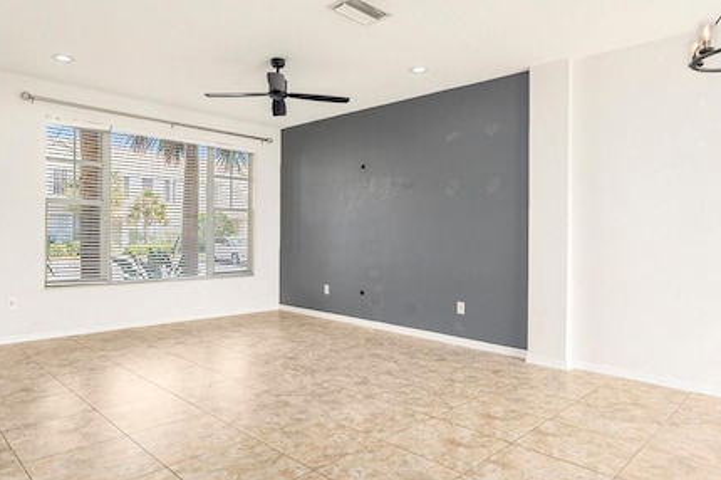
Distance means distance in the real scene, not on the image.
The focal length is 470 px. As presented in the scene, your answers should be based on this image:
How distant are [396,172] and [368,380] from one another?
2720 millimetres

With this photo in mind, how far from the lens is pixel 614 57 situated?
4135 millimetres

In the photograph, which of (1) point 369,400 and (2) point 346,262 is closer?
(1) point 369,400

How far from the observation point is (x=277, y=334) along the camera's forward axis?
5407 millimetres

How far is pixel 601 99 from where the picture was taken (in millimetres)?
4216

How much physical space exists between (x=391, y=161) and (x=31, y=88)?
157 inches

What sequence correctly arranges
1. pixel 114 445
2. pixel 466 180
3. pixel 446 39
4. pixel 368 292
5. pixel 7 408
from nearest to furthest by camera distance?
1. pixel 114 445
2. pixel 7 408
3. pixel 446 39
4. pixel 466 180
5. pixel 368 292

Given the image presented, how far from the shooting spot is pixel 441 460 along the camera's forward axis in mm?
2497

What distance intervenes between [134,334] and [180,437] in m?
2.95

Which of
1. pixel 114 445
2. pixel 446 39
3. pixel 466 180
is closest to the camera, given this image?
pixel 114 445

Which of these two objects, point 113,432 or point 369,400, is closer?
point 113,432

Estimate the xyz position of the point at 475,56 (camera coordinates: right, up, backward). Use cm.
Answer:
(100, 162, -423)

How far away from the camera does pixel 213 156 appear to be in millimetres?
6368

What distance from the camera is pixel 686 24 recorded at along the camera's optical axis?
3611 mm

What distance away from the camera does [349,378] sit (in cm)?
388

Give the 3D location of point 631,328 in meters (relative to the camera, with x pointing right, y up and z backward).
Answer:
(2.23, -0.73, -4.09)

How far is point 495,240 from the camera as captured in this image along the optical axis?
4.89 m

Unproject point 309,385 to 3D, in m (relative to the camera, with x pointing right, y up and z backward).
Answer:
(-0.41, -1.12, -3.67)

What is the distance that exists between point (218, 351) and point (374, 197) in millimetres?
2644

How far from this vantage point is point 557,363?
14.3 ft

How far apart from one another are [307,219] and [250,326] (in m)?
1.78

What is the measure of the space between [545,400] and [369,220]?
312 cm

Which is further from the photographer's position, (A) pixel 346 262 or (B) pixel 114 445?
(A) pixel 346 262
